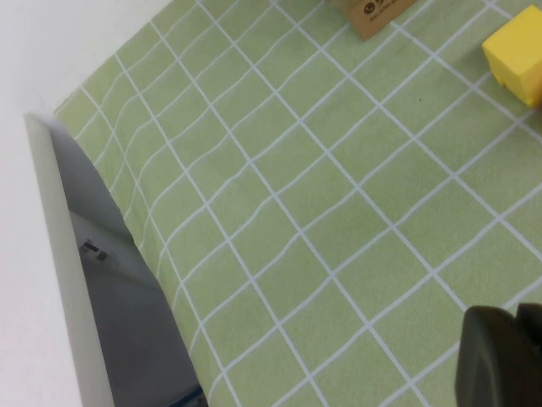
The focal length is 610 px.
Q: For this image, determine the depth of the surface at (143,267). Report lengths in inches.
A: 30.9 in
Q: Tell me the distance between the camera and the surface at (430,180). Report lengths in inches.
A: 15.4 in
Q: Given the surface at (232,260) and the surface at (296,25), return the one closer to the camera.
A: the surface at (232,260)
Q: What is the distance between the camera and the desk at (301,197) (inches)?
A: 17.2 in
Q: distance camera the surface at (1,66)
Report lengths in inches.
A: 23.7 in
